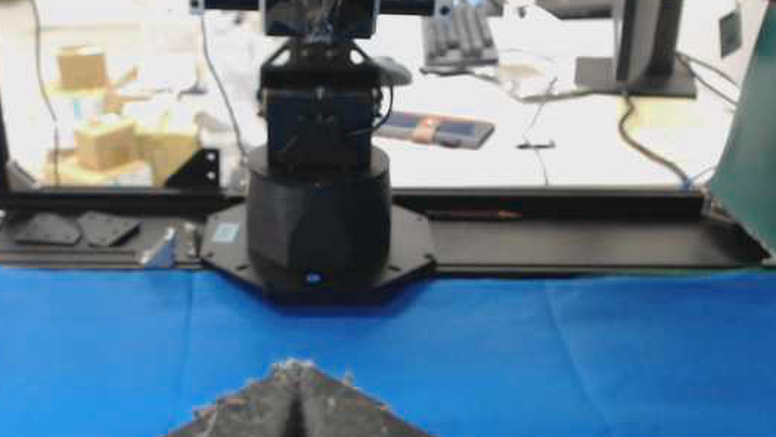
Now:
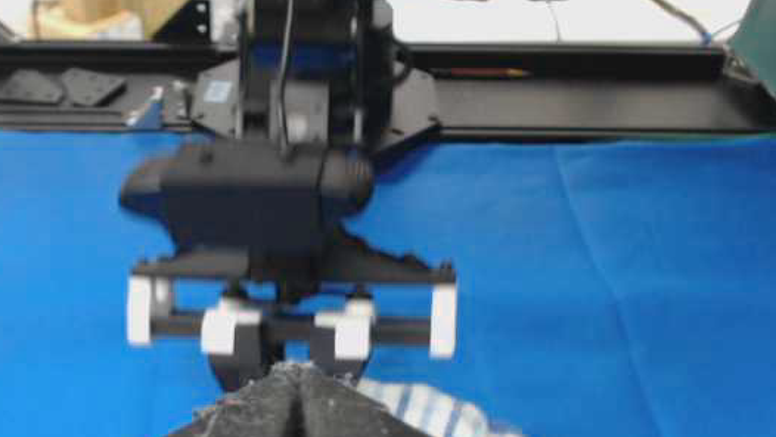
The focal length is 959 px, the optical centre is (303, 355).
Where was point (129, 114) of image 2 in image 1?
[142, 253]
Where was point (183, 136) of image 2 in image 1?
[193, 273]
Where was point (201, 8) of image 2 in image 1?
[210, 157]
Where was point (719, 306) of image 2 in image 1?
[706, 430]
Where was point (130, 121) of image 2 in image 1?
[143, 260]
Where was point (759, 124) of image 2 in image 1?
[736, 260]
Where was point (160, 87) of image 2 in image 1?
[171, 229]
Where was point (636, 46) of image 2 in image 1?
[619, 189]
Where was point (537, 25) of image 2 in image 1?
[526, 171]
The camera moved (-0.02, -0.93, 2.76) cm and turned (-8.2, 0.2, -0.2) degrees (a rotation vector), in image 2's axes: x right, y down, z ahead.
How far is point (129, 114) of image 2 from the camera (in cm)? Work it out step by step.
Same point in image 1: (142, 253)
Lens distortion: small
With the camera's turn undone = (142, 253) rotated by (8.2, -0.2, 0.2) degrees = (135, 110)
Parallax in x = 135 - 129 = 6 px, too small to triangulate
Depth by eye ≈ 86.9 cm
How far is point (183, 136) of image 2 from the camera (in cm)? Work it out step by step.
Same point in image 1: (193, 273)
Lens distortion: small
With the camera's turn undone = (193, 273) rotated by (8.2, -0.2, 0.2) degrees = (188, 132)
Parallax in x = 188 - 183 = 5 px, too small to triangulate
Depth by eye ≈ 82.9 cm
